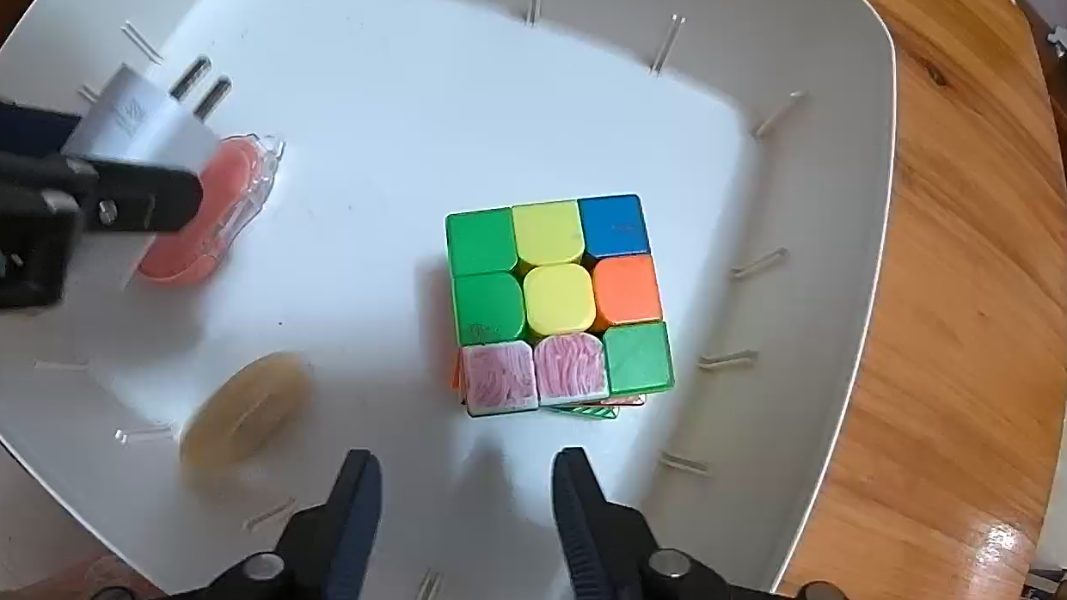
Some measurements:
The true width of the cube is 17 mm.
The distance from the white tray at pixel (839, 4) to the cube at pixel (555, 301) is 140 mm.
